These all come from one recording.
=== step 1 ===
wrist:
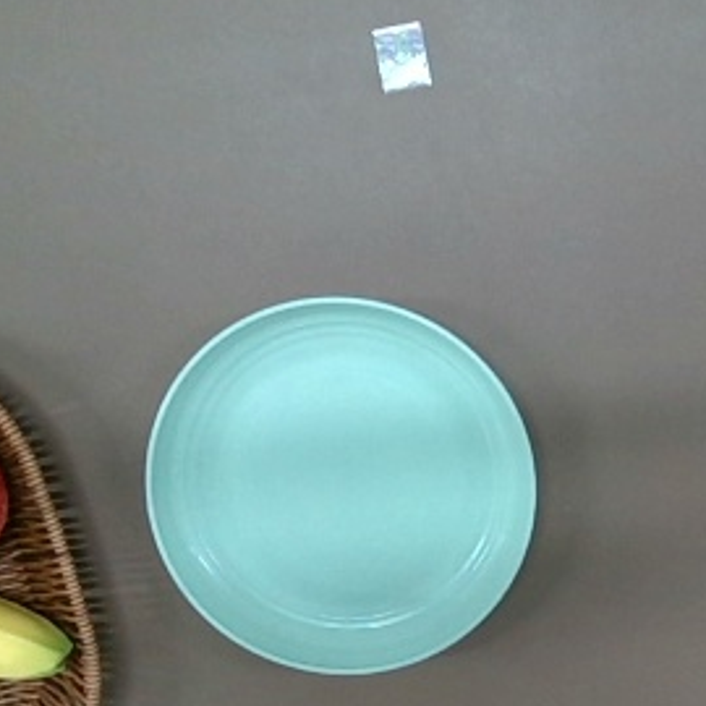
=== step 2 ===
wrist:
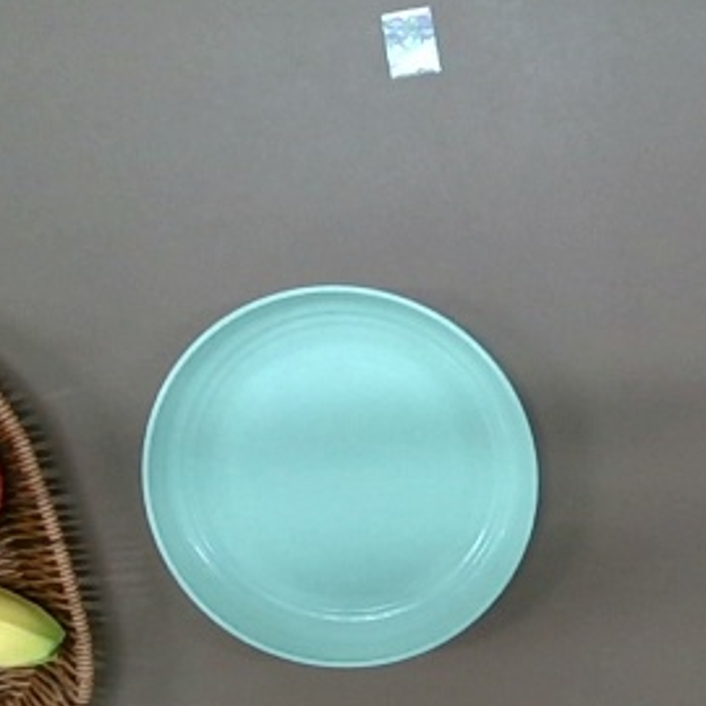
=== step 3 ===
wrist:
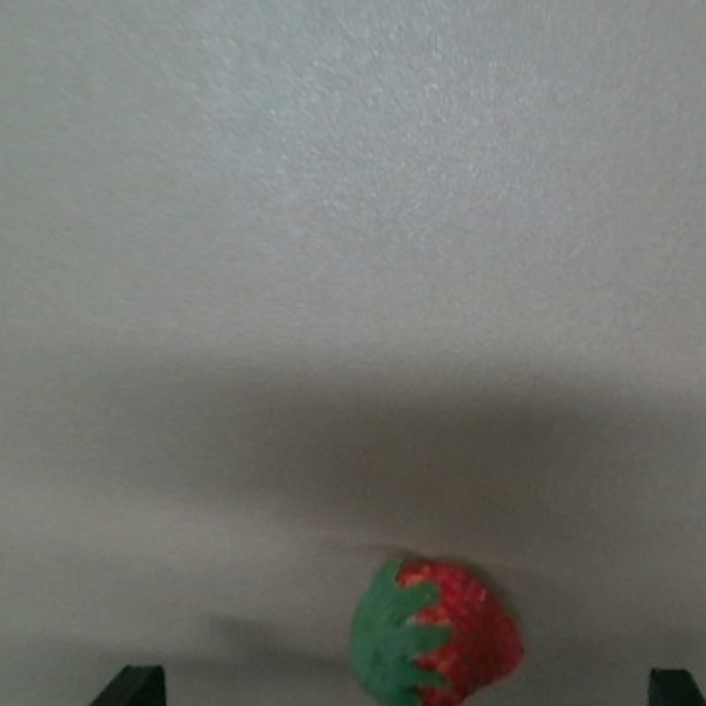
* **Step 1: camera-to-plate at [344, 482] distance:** 21.0 inches
